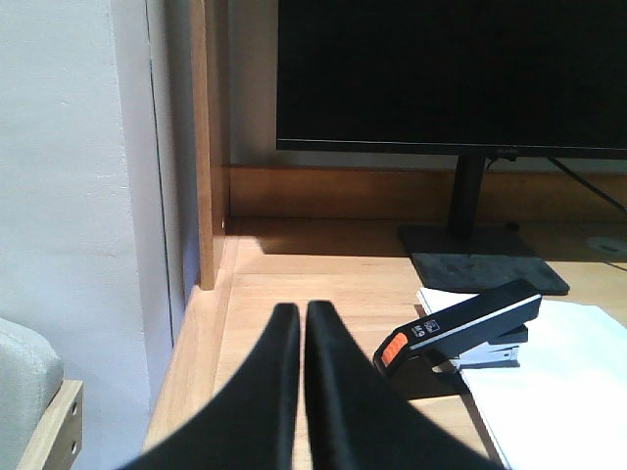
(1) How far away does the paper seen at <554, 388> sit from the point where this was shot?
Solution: 398 mm.
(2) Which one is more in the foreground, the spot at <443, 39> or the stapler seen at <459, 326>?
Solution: The stapler seen at <459, 326>.
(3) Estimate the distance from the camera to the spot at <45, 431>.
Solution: 456 mm.
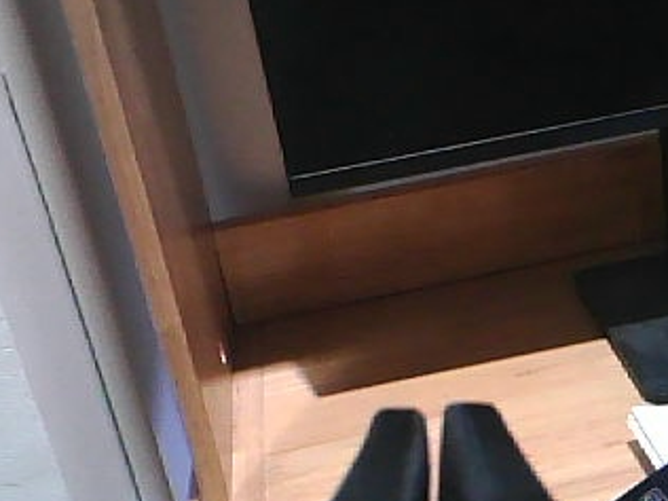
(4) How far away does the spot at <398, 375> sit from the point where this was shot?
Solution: 680 mm.
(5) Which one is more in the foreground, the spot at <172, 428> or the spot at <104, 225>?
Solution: The spot at <172, 428>.
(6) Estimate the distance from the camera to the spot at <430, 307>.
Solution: 759 mm.
